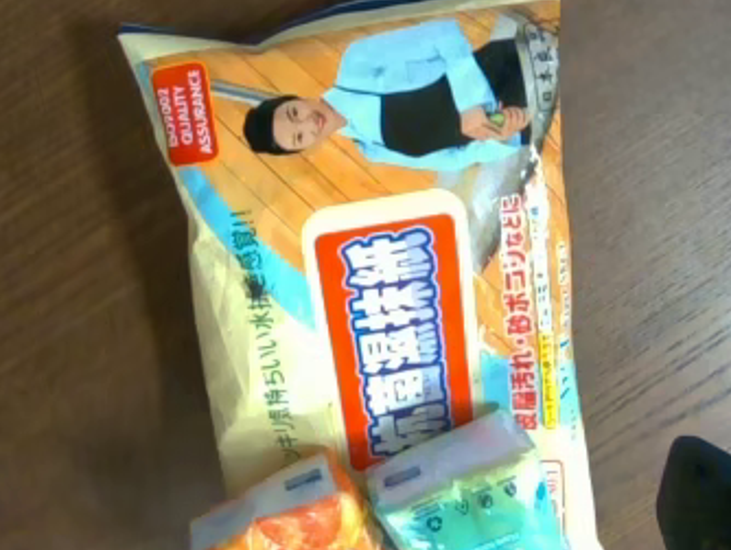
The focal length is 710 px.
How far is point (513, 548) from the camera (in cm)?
21.1
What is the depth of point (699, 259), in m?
0.26
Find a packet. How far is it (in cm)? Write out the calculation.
Location: (362, 132)
Opposite edges: (200, 343), (571, 278)
Apparent span = sqrt((571 - 200)^2 + (343 - 278)^2) = 377 px
Actual span: about 11.9 cm
Depth = focal length * actual span / apparent span = 710 * 11.9 / 377 = 22.4 cm
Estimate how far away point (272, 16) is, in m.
0.23
